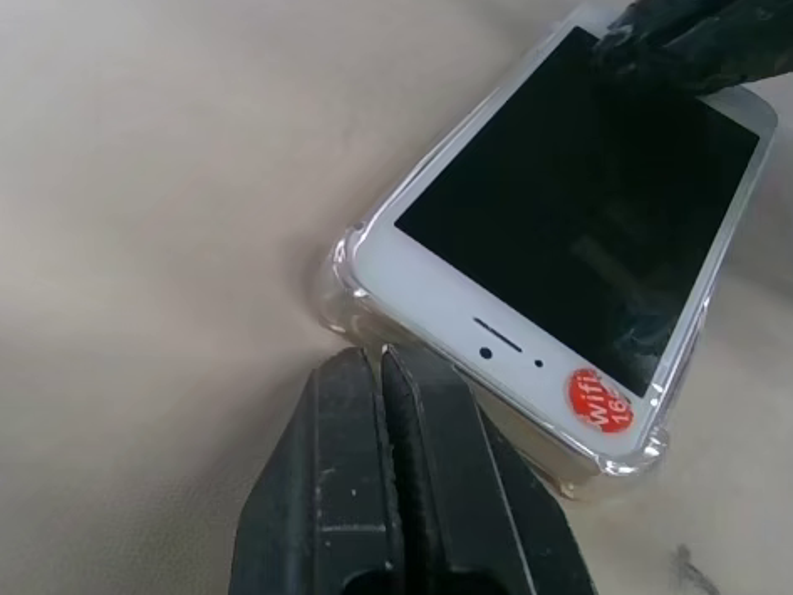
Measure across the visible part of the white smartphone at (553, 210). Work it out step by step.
True size: about 6.1 cm
Opposite edges: (437, 148), (709, 293)
Apparent size = sqrt((709 - 437)^2 + (293 - 148)^2) = 308 px
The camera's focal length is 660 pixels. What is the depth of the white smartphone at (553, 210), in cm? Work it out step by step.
Depth = focal length * true size / apparent size = 660 * 6.1 / 308 = 13.1 cm
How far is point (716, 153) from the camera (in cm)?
14.9
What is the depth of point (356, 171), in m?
0.139
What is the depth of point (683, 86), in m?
0.150
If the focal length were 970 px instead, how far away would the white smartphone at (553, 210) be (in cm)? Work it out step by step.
Depth = focal length * true size / apparent size = 970 * 6.1 / 308 = 19.2 cm
